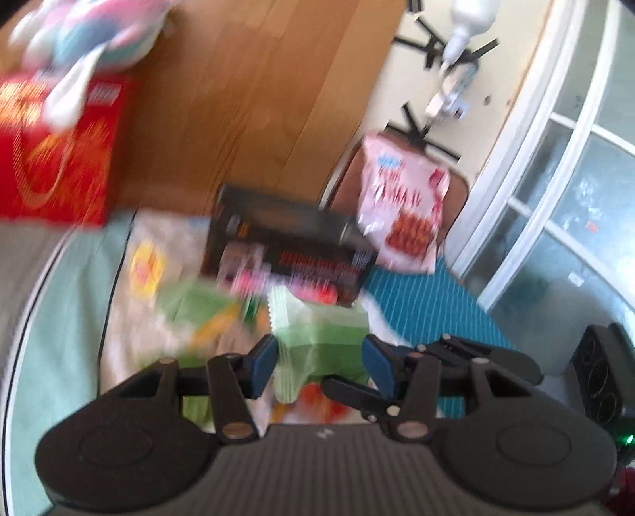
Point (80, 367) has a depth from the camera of 149 mm.
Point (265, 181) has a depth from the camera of 483 mm.
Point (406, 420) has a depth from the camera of 61 mm.
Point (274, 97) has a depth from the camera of 383 mm.
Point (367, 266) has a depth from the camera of 361 mm.
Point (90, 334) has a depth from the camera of 180 mm.
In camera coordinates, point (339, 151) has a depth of 482 mm.
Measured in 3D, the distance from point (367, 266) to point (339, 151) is 238 mm.
